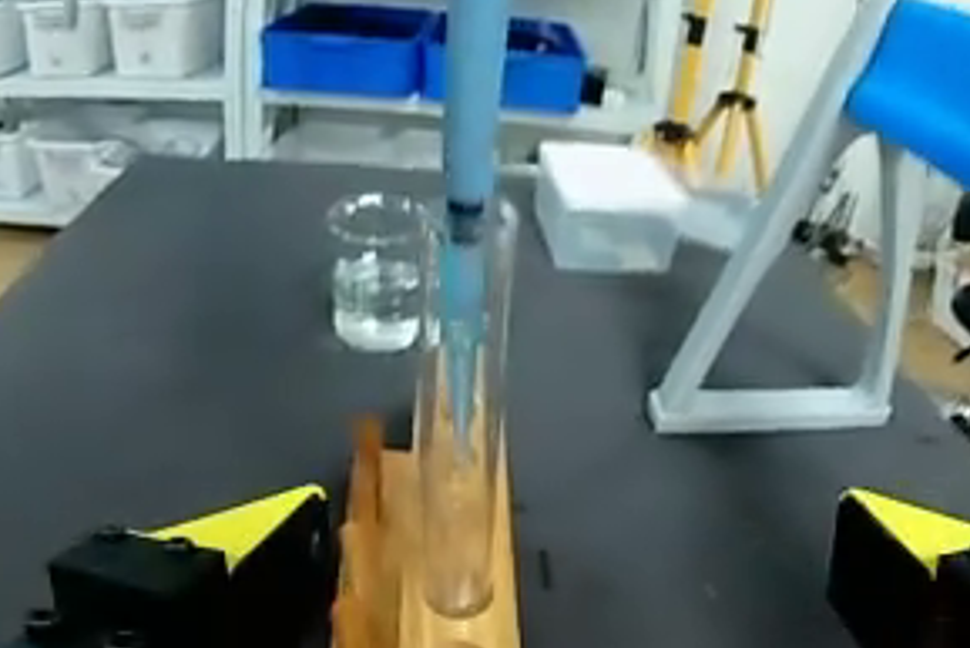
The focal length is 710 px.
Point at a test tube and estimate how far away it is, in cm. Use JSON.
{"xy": [464, 354], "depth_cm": 15.2}
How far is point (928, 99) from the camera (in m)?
0.276
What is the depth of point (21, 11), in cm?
155.5
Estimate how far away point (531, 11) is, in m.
2.277
